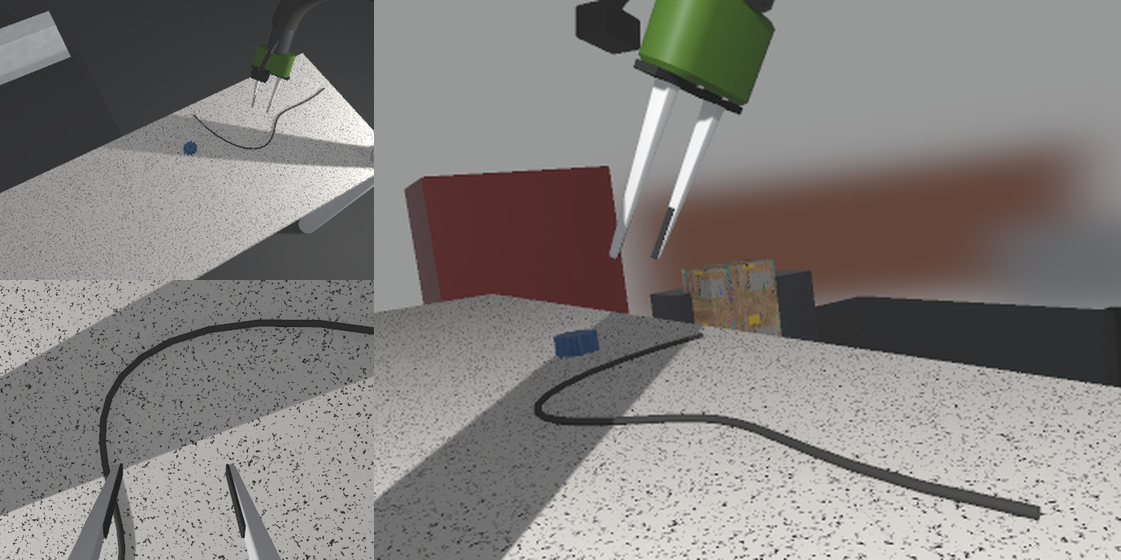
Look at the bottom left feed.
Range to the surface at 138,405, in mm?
I'd estimate 266 millimetres.
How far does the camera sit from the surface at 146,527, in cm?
It's roughly 26.0 centimetres from the lens.
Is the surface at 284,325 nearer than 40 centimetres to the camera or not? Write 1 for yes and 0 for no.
1
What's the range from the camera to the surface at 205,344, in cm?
It's roughly 26.4 centimetres from the lens.
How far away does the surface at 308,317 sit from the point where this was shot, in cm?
It's about 25.8 centimetres away.
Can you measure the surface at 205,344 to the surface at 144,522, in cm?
Straight line: 14.5 centimetres.
